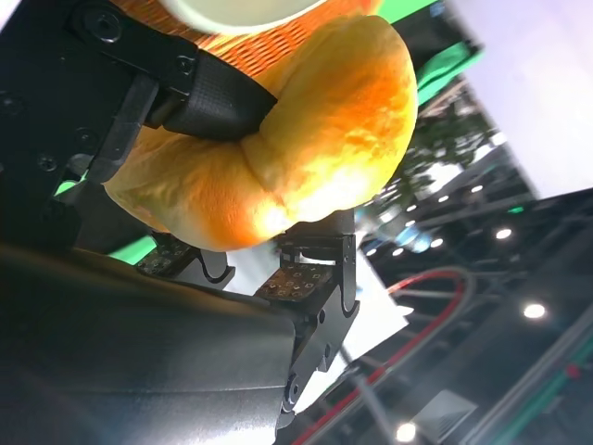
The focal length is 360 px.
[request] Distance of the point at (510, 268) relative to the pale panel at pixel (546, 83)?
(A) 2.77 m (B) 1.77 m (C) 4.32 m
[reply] A
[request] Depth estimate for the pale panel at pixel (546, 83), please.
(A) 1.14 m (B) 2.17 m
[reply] B
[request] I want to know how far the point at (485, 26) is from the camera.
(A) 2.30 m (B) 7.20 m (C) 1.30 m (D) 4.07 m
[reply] A
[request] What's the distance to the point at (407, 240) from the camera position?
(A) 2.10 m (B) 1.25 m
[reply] B
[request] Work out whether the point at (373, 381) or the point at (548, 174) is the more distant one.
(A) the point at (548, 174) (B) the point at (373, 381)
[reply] B
